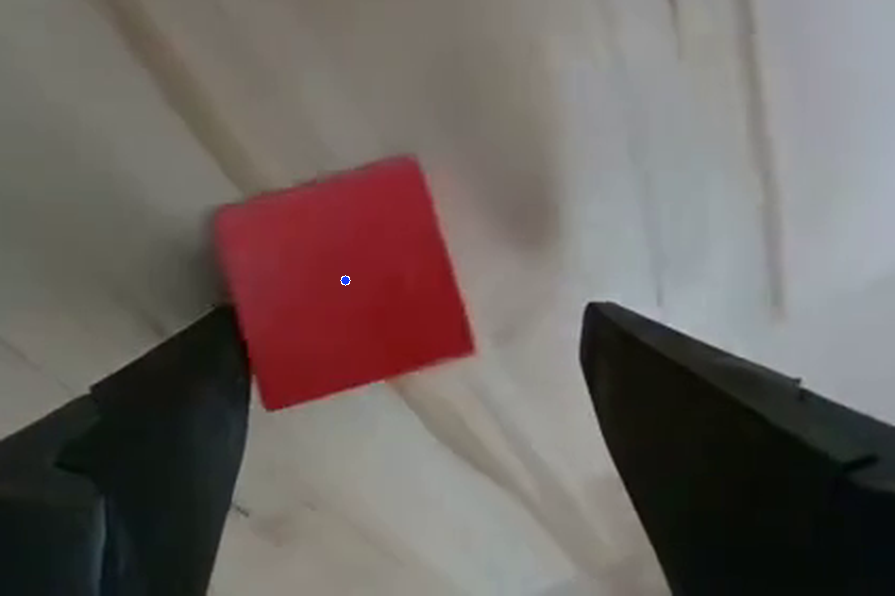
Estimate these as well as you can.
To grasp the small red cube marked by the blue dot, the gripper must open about 3.1 centimeters.
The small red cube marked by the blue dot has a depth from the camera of 9.9 centimeters.
